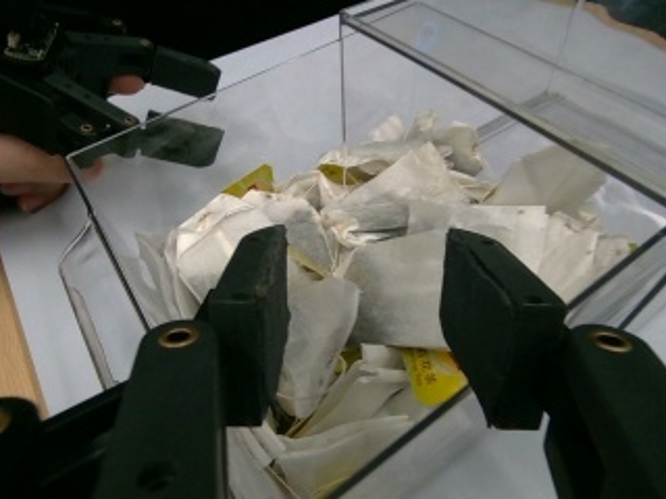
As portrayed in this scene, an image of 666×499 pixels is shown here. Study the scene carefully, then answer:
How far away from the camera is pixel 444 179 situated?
0.600 ft

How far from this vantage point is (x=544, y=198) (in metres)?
0.163

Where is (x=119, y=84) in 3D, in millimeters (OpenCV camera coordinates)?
(-131, -101, 273)

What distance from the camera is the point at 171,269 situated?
0.170m

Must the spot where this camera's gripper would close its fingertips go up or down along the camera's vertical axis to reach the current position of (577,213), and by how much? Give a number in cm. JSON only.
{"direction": "up", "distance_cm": 2.2}

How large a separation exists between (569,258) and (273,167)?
131mm

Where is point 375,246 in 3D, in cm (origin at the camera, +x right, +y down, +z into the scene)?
(1.5, -0.1, 16.4)

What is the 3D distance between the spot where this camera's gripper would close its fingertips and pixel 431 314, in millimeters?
39

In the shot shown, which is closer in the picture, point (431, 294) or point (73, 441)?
point (73, 441)

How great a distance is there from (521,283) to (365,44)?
0.149m

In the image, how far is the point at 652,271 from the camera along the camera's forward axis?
0.125 m

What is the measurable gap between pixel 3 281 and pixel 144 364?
24.7cm

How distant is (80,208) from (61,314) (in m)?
0.081

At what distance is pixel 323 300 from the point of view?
0.138m

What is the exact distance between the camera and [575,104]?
1.054 feet

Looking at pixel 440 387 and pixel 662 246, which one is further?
pixel 440 387

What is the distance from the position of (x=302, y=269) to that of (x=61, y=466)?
115mm

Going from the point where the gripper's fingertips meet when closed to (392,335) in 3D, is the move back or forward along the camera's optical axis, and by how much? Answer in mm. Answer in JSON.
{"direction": "forward", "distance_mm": 33}

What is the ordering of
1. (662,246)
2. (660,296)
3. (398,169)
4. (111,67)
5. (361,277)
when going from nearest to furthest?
(662,246) < (361,277) < (398,169) < (660,296) < (111,67)

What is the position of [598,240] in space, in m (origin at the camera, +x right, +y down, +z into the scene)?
(0.086, -0.003, 0.147)

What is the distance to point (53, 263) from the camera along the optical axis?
0.836 ft

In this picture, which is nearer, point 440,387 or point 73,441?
point 73,441

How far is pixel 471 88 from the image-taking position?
0.149 metres

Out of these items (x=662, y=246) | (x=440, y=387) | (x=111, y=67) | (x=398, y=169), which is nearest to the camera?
(x=662, y=246)

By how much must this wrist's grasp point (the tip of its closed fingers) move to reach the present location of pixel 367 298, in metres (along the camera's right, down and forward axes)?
(0.004, 0.009, 0.046)

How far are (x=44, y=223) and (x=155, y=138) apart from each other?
147 millimetres

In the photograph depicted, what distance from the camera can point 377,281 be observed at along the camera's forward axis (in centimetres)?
15.8
